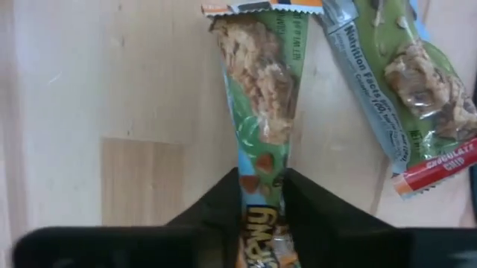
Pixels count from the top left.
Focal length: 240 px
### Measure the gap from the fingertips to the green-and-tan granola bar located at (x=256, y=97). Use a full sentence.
Distance from the claw tips to the green-and-tan granola bar located at (x=256, y=97) is estimated at 42 millimeters.

